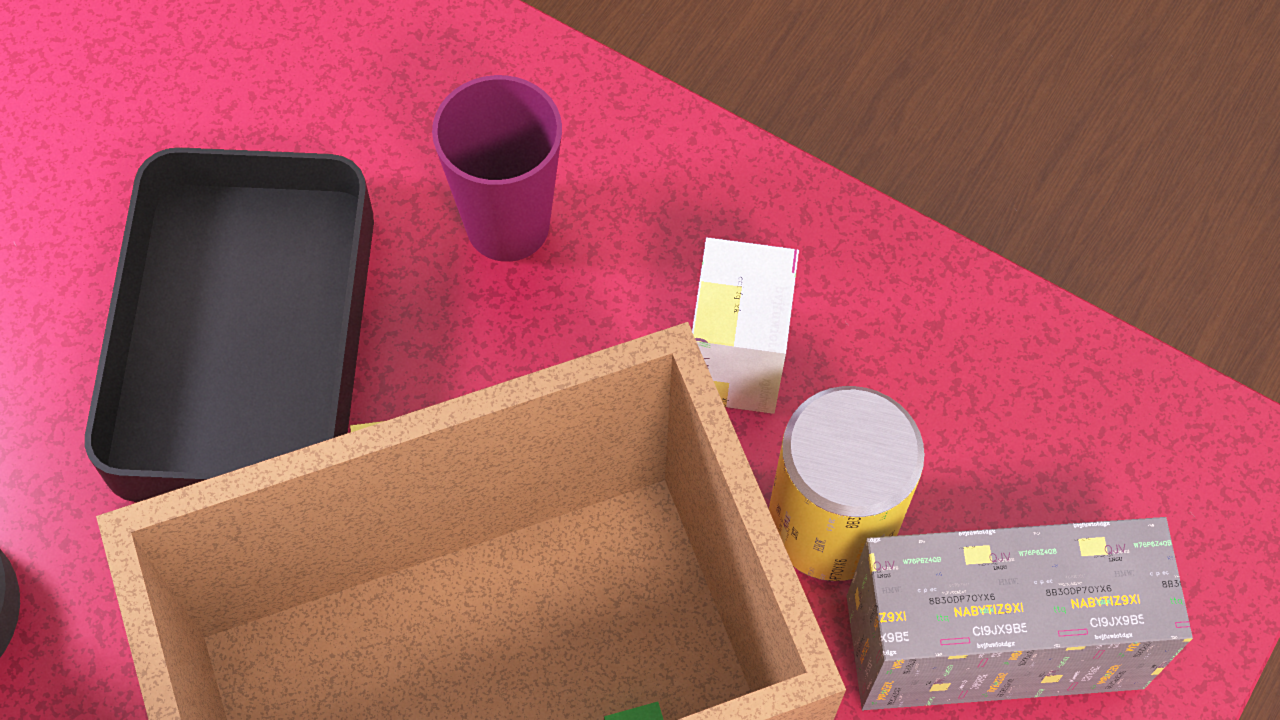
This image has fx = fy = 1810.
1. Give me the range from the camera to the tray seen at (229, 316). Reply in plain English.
It's roughly 109.0 cm from the lens.
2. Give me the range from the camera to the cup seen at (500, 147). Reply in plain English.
It's roughly 109.2 cm from the lens.
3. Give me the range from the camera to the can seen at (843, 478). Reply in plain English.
It's roughly 93.2 cm from the lens.
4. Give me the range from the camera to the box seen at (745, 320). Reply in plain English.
It's roughly 100.2 cm from the lens.
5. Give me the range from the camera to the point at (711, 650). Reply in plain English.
It's roughly 100.2 cm from the lens.
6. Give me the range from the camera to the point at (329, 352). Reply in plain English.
It's roughly 108.0 cm from the lens.
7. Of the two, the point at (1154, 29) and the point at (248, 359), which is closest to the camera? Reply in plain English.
That's the point at (248, 359).
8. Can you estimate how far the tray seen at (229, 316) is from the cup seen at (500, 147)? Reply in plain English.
About 19.2 cm, straight-line.
